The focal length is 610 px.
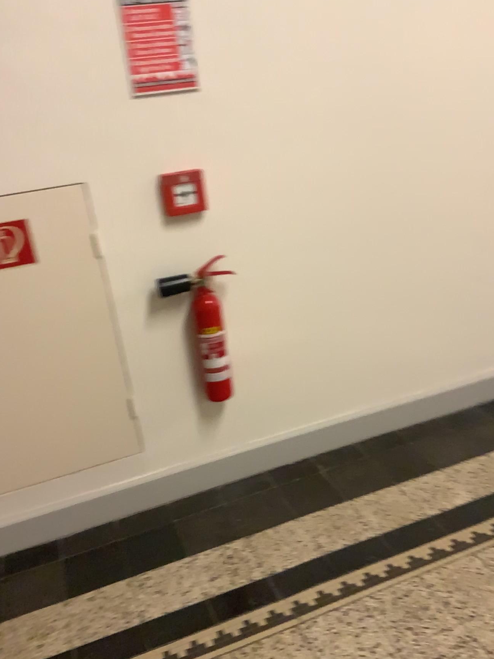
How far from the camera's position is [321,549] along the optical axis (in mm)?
2019

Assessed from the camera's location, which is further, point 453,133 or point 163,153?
point 453,133

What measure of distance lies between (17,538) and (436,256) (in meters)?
1.90

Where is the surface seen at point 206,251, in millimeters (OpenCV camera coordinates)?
(-140, -273, 2135)

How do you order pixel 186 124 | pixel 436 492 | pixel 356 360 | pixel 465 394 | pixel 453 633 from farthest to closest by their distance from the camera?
pixel 465 394
pixel 356 360
pixel 436 492
pixel 186 124
pixel 453 633

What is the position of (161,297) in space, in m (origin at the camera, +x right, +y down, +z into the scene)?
(-0.30, -0.11, 2.12)

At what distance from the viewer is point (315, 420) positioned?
250 cm

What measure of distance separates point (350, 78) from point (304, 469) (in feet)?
4.81

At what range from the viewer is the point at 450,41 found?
218 cm

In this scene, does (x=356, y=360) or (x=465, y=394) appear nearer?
(x=356, y=360)

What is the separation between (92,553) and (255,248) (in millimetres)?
1206

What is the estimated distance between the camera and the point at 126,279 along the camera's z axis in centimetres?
206

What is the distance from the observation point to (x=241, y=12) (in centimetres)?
192

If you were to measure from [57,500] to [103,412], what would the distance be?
0.37 metres

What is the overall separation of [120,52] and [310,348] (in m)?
1.24

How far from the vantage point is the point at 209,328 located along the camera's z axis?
2141 millimetres

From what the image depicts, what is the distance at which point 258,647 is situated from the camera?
5.57 ft

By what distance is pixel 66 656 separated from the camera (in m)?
1.74

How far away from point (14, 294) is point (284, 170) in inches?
39.1

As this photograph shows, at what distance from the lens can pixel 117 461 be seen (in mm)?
2266

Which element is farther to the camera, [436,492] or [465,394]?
[465,394]

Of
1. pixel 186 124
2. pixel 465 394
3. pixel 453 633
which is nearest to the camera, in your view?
pixel 453 633

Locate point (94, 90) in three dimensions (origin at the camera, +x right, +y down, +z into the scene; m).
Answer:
(-0.46, -0.72, 1.84)
